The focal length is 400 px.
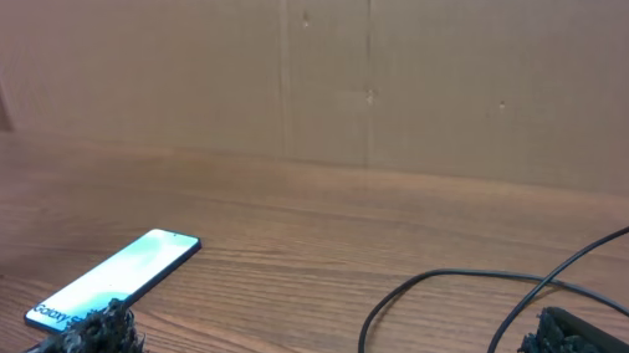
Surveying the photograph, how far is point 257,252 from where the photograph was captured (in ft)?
1.489

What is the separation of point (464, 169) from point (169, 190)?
0.442 m

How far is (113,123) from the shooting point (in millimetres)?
823

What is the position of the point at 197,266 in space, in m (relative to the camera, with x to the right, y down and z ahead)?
(-0.124, 0.096, 0.437)

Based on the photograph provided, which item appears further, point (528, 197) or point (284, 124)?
point (284, 124)

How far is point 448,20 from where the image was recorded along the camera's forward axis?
0.535 metres

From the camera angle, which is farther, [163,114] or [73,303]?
[163,114]

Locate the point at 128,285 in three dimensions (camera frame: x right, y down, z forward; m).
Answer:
(-0.179, 0.106, 0.402)

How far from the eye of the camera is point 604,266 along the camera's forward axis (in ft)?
1.284

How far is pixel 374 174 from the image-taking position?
62.7 cm

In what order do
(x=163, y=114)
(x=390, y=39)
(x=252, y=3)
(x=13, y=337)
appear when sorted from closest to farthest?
(x=13, y=337), (x=390, y=39), (x=252, y=3), (x=163, y=114)

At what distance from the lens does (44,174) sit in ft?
2.289

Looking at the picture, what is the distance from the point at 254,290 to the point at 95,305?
0.468 ft

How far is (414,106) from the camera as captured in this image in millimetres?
593

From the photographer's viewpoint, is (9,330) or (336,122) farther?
(336,122)

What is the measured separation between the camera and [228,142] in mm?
739

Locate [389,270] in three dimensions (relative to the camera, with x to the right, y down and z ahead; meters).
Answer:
(0.078, 0.097, 0.411)

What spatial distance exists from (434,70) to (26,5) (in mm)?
766

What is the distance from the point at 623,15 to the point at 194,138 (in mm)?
679

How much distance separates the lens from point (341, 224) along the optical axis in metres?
0.499

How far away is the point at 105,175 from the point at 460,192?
1.836ft

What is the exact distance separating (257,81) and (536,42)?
41.7 cm

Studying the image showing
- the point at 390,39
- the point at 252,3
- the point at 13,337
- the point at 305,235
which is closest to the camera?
the point at 13,337
